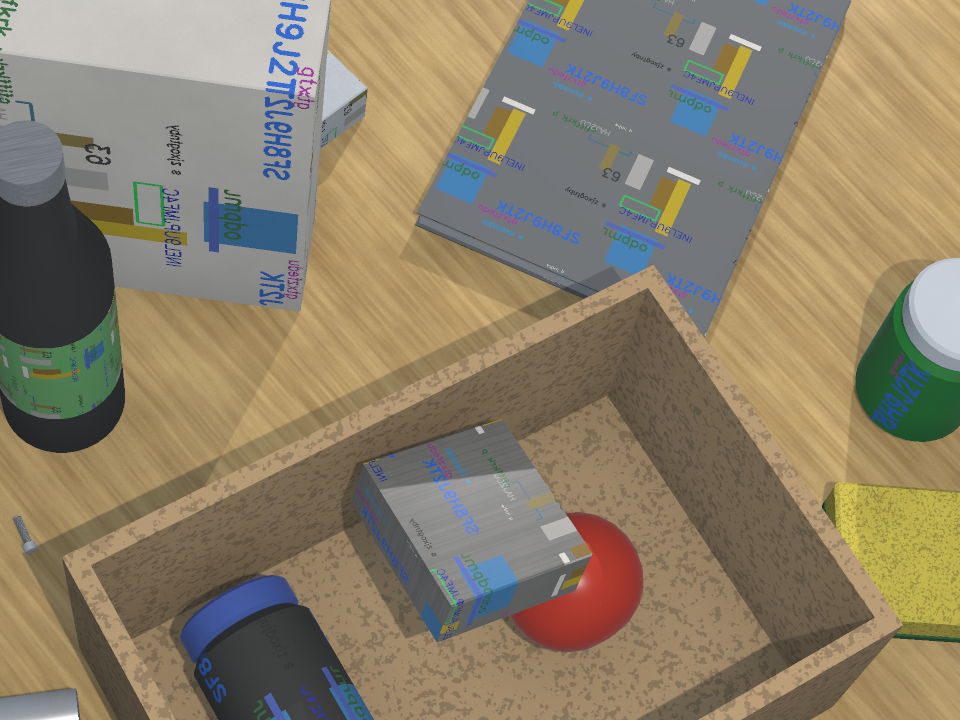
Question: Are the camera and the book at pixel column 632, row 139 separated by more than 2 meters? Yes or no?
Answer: no

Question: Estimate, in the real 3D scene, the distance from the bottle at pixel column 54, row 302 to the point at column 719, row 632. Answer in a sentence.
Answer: It's about 0.359 meters.

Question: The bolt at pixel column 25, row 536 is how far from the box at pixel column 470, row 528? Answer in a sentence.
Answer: I get 0.227 meters.

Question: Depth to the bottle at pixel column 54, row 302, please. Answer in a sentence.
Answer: It's 0.911 meters away.

